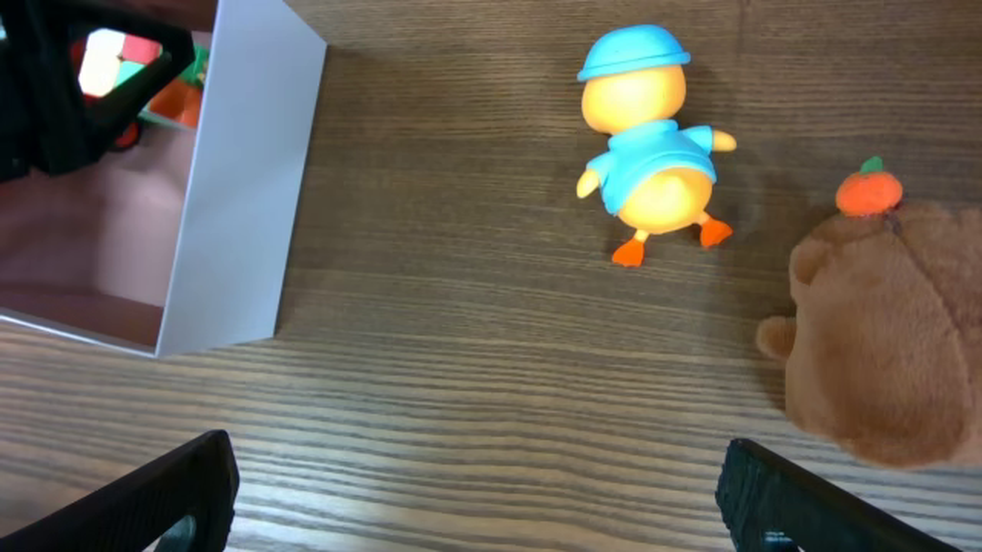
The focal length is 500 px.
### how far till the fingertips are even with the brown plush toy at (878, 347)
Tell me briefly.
9 centimetres forward.

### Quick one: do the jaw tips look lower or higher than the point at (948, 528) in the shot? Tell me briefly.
The jaw tips are higher in the shot.

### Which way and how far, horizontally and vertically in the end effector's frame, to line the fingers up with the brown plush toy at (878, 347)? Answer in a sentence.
It's 15 centimetres right and 4 centimetres down in the gripper's frame.

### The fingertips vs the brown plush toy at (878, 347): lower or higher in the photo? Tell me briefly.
The fingertips are lower in the photo.

